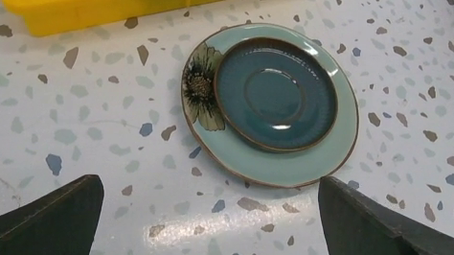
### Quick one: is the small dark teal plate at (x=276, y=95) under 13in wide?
yes

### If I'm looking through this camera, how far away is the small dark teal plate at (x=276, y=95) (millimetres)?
410mm

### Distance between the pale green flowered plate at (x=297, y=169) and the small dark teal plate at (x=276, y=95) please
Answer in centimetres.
8.7cm

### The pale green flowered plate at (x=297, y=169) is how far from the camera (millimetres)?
371mm

